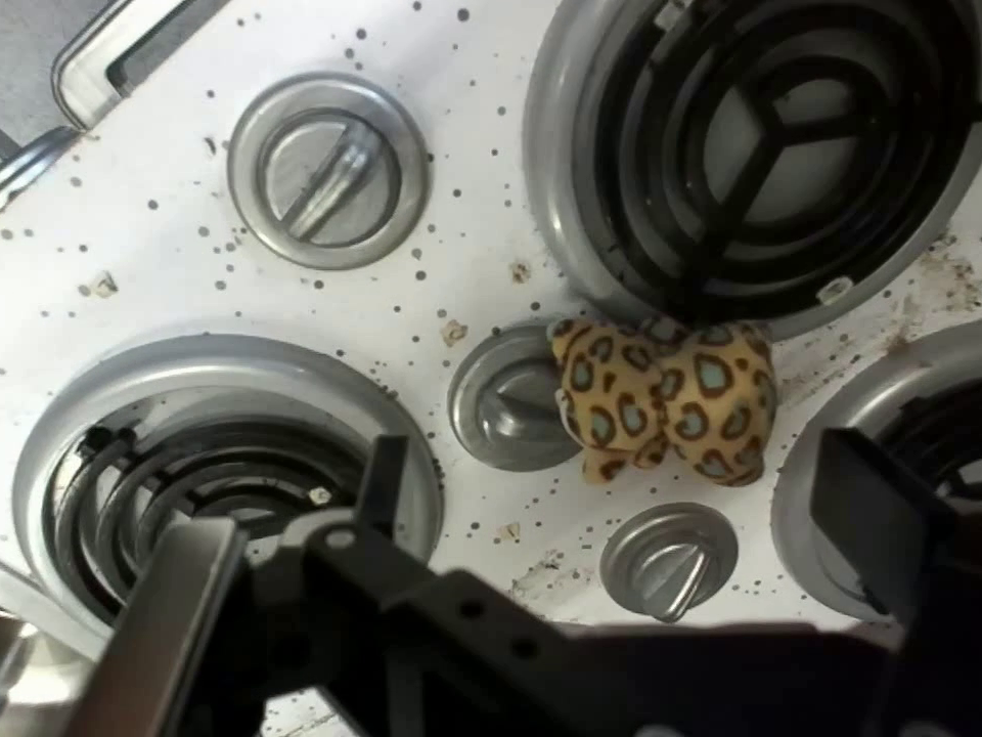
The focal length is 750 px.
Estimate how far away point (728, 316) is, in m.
0.229
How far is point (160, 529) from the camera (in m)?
0.240
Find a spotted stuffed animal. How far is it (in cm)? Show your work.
Location: (666, 387)
Edges: (557, 399), (776, 404)
Span in the image = sqrt((776 - 557)^2 + (404 - 399)^2) = 219 px
Physical span: about 6.0 cm
Depth = focal length * physical span / span in the image = 750 * 6.0 / 219 = 20.5 cm
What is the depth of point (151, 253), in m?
0.208
